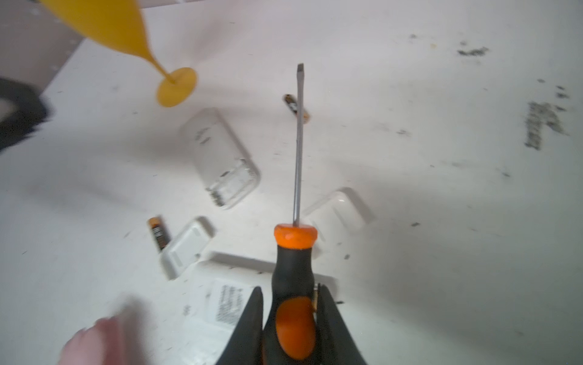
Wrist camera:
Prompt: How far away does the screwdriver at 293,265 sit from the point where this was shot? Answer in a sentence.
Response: From where the picture was taken, the screwdriver at 293,265 is about 8.4 cm away.

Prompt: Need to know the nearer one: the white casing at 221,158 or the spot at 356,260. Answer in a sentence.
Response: Looking at the white casing at 221,158 and the spot at 356,260, the camera sits closer to the spot at 356,260.

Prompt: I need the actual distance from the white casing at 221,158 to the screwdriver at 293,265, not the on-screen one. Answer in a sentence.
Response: In the real scene, the white casing at 221,158 and the screwdriver at 293,265 are separated by 17.6 cm, point to point.

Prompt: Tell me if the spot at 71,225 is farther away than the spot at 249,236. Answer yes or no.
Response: yes

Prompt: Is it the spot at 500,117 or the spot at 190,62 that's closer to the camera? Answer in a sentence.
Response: Between the spot at 500,117 and the spot at 190,62, the one more in the foreground is the spot at 500,117.

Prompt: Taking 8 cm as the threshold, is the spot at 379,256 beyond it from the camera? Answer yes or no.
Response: yes

